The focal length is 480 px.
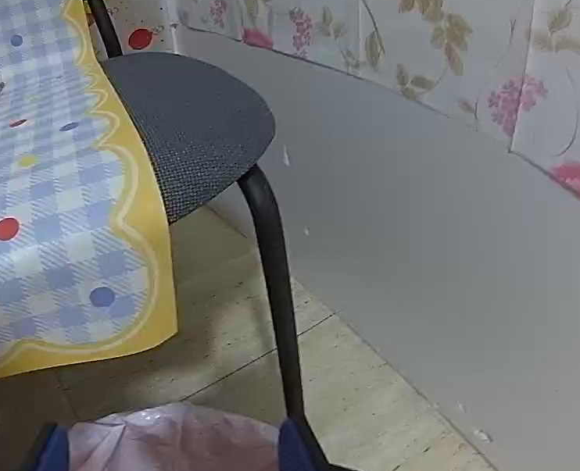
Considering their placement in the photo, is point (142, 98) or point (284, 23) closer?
point (142, 98)

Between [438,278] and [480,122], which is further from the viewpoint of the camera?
[438,278]

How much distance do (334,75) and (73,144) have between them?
397 mm

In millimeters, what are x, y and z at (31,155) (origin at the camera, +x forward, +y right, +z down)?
(291, -171, -60)

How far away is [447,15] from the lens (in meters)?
0.44

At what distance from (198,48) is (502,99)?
0.58 metres

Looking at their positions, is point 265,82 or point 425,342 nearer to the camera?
point 425,342

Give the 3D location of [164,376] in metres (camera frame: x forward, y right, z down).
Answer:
(0.705, -0.192, 0.219)

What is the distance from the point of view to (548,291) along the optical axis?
0.46m

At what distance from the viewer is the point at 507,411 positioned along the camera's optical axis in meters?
0.55

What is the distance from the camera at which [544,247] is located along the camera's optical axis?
1.467 feet

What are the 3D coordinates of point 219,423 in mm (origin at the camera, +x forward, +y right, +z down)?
(347, -51, 144)

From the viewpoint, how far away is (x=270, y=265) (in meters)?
0.35

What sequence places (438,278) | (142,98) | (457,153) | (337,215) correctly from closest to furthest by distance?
(142,98), (457,153), (438,278), (337,215)

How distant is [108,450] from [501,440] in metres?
0.51

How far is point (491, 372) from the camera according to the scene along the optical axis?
0.56 metres

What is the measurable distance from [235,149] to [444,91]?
0.952 feet

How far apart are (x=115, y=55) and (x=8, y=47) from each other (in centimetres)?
13.5

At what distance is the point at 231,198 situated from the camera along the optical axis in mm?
962

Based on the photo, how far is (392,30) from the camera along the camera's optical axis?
0.50m

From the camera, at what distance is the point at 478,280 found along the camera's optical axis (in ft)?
1.77

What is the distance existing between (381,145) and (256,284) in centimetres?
39.4

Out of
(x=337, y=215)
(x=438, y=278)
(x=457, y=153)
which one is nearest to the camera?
(x=457, y=153)
